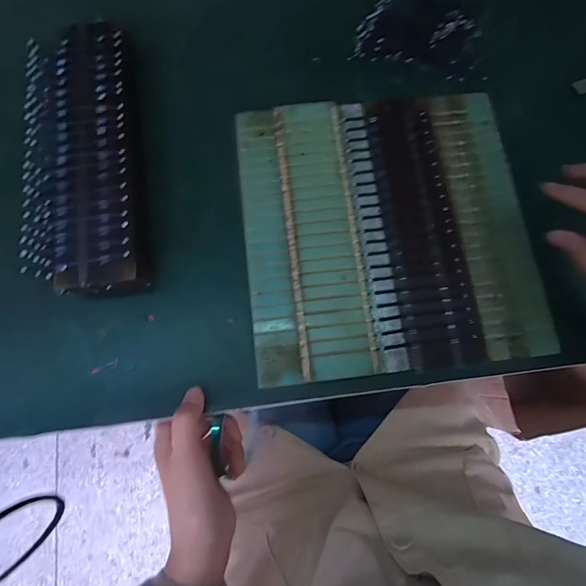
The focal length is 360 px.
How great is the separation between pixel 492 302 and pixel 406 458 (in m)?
0.22

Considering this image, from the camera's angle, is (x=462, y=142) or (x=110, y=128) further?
(x=462, y=142)

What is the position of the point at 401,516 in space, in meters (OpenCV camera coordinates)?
(0.097, 0.199, 0.317)

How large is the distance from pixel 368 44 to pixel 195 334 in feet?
1.15

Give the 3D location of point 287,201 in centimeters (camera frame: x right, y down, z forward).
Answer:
(-0.5, -8.5, 33.0)

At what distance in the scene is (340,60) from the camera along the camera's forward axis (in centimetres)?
37.7

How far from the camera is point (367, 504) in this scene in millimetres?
328

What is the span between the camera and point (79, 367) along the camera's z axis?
29.9 cm

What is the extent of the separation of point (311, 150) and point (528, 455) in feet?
3.57

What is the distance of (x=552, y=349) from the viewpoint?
0.30m

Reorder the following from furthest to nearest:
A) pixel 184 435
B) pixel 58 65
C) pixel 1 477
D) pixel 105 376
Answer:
pixel 1 477
pixel 58 65
pixel 105 376
pixel 184 435

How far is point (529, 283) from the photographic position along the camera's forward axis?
321mm

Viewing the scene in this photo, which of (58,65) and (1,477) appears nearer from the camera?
(58,65)

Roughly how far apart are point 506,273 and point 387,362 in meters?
0.14

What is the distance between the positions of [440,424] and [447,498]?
0.11 meters

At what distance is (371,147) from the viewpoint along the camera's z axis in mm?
349

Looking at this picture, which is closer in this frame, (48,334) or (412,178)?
(48,334)

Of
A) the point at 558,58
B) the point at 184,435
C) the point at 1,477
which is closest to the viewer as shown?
the point at 184,435

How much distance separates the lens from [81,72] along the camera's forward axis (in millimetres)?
333

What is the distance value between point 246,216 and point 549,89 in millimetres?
496

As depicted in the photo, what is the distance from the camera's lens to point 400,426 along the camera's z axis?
1.484 ft

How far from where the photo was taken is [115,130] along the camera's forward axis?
0.32m

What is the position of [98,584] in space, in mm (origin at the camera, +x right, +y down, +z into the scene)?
(-493, 740, 902)
